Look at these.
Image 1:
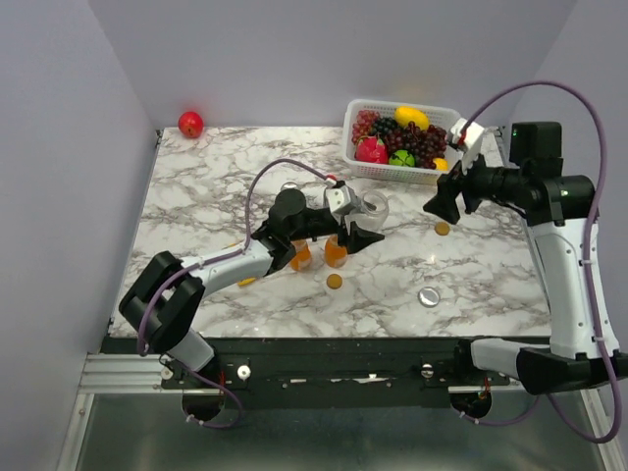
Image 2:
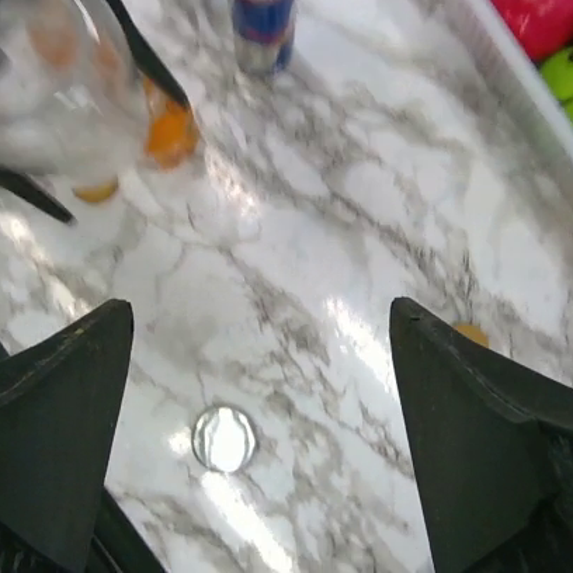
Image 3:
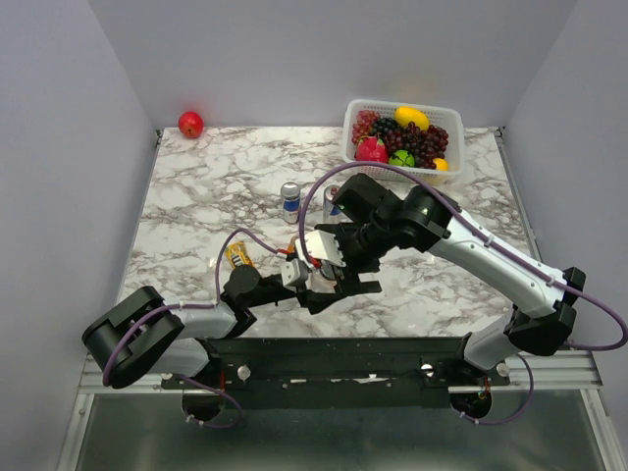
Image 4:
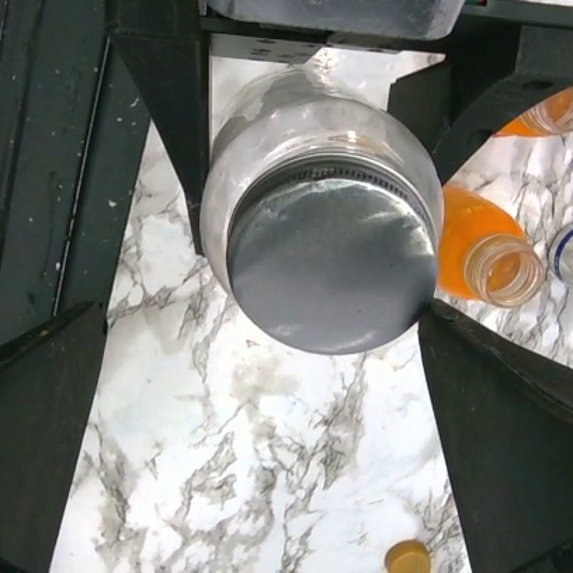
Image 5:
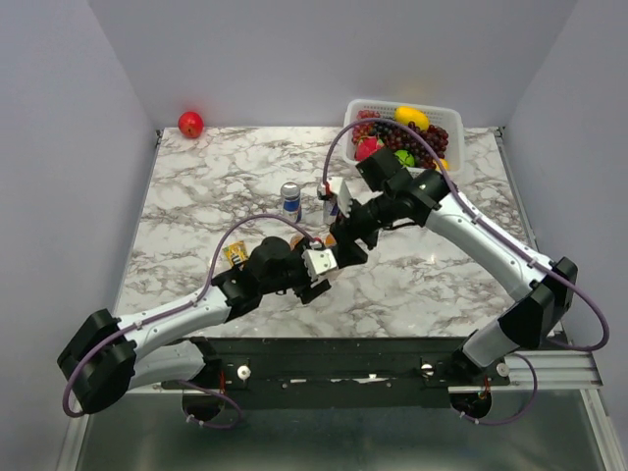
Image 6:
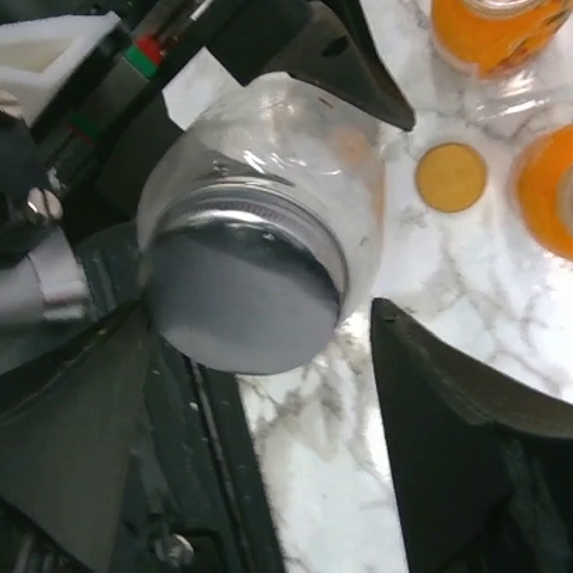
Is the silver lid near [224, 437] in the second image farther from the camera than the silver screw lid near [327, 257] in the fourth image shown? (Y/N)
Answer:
Y
